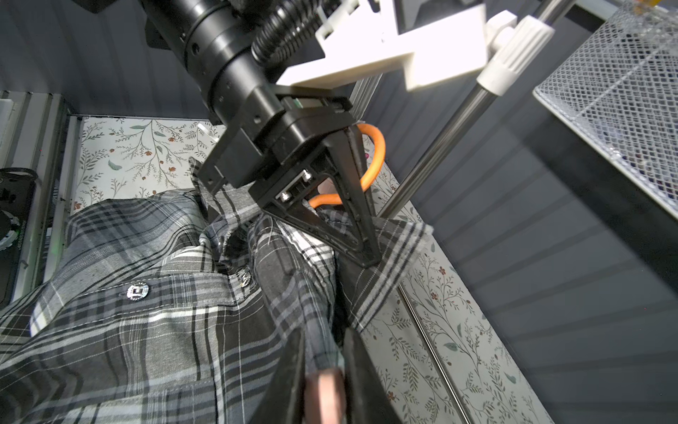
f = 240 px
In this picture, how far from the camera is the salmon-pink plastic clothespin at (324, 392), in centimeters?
Around 6.2 centimeters
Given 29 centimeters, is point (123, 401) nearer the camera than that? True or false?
True
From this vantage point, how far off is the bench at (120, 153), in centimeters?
Around 45.9 centimeters
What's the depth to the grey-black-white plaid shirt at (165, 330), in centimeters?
Around 16.6 centimeters
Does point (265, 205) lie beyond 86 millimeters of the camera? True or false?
True
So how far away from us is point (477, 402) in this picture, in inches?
Around 16.5 inches
